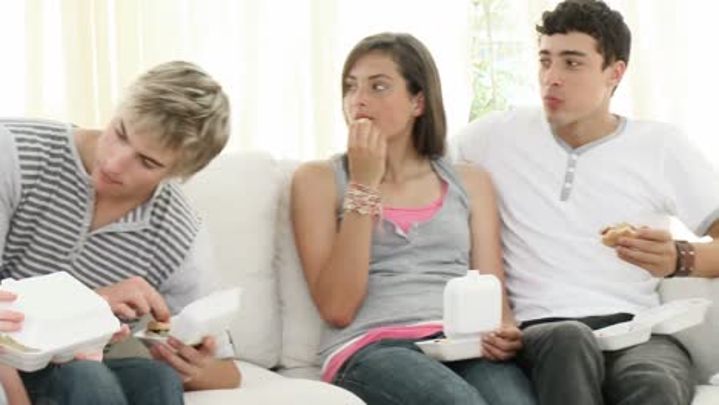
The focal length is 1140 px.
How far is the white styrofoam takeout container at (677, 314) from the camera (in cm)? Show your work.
Edge pixels: (639, 323), (712, 302)
Actual size ≈ 15.2 cm
Size in the image = √((712 - 639)² + (323 - 302)²) = 76 px
Distance from the camera = focal length · actual size / size in the image = 1140 · 15.2 / 76 = 228.0 cm
